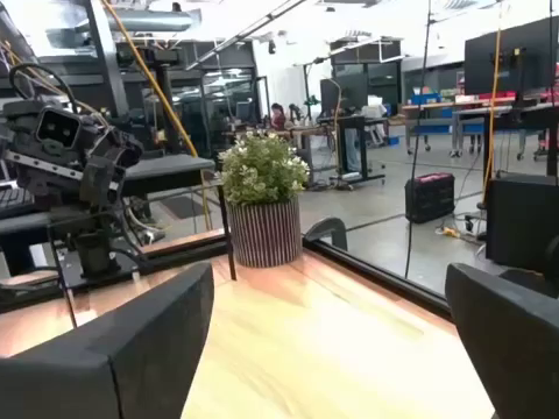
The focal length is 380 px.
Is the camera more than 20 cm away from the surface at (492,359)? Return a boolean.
False
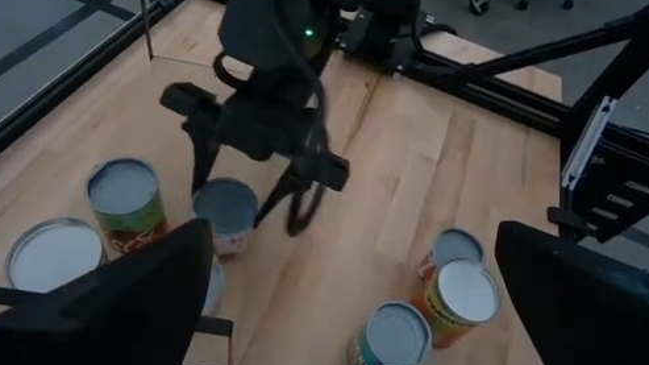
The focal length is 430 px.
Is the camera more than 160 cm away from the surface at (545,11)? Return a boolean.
True
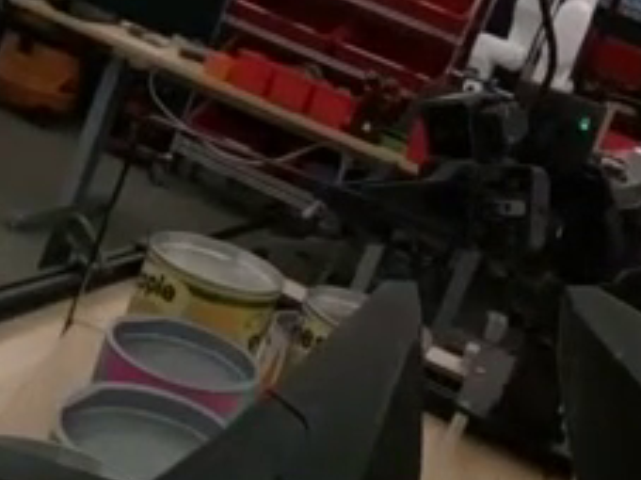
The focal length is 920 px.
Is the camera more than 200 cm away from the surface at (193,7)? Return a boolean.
True
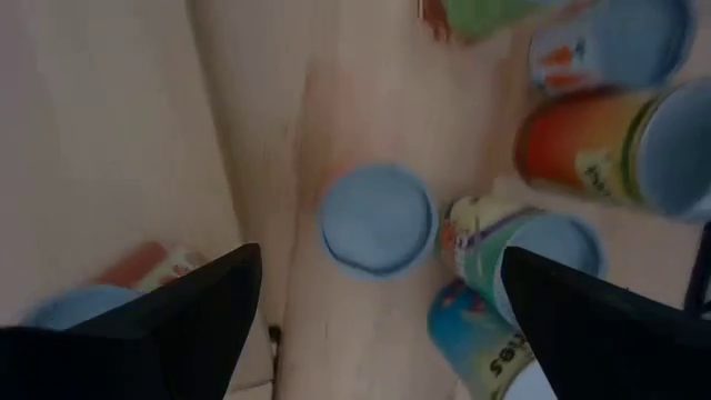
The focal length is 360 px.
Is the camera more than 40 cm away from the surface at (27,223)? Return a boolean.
False
